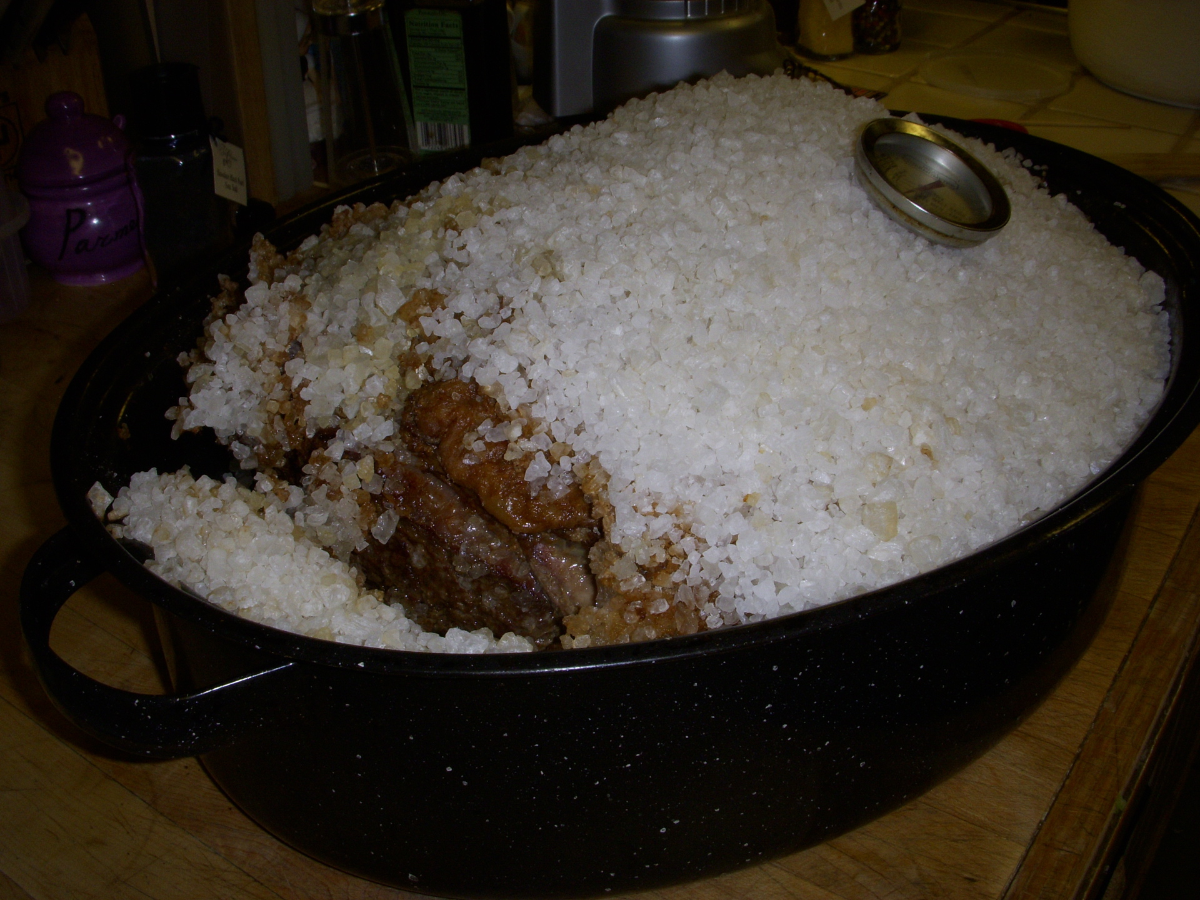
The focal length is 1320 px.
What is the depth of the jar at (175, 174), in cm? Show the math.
Opposite edges: (165, 62), (192, 262)
True size ≈ 10.6 cm
Size in the image = √((192 - 165)² + (262 - 62)²) = 202 px
Depth = focal length · true size / size in the image = 1320 · 10.6 / 202 = 69.3 cm
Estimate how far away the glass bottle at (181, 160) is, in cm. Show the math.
Opposite edges: (166, 63), (193, 262)
True size ≈ 10.5 cm
Size in the image = √((193 - 166)² + (262 - 63)²) = 201 px
Depth = focal length · true size / size in the image = 1320 · 10.5 / 201 = 69.0 cm
